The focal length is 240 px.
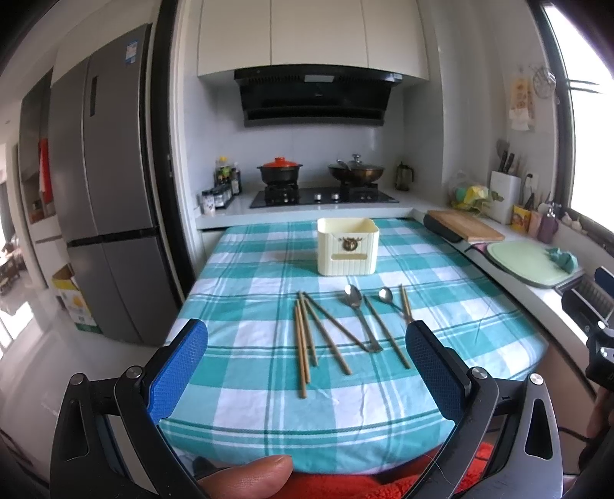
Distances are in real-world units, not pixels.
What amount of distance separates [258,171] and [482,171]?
4.440ft

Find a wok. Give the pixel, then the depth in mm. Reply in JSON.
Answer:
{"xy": [355, 172], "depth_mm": 1140}

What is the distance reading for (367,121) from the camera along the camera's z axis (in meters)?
1.330

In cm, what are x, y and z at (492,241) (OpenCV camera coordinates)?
(66.7, -4.6, 65.0)

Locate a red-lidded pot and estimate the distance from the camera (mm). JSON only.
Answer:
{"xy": [279, 172], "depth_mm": 1168}

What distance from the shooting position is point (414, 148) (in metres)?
1.300

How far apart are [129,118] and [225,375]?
108.2 centimetres

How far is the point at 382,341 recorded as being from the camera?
0.414 metres

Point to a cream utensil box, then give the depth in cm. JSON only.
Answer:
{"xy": [348, 247], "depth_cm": 60.0}

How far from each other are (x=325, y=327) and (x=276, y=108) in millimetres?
1263

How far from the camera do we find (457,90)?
33.86 inches

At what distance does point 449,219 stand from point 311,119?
1.020 m

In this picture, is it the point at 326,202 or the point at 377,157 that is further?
the point at 377,157

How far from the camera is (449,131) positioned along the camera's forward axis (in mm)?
970

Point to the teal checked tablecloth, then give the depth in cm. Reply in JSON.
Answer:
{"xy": [249, 388], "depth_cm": 32.8}

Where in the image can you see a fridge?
(103, 192)

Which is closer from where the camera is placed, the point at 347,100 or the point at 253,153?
the point at 347,100

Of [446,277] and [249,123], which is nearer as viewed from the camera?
[446,277]

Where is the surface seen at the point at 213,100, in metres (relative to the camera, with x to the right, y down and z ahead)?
(-0.567, -0.951, 1.162)

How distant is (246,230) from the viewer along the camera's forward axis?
0.985 metres

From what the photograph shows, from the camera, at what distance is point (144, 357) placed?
1172 millimetres

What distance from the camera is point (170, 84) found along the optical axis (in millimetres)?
656
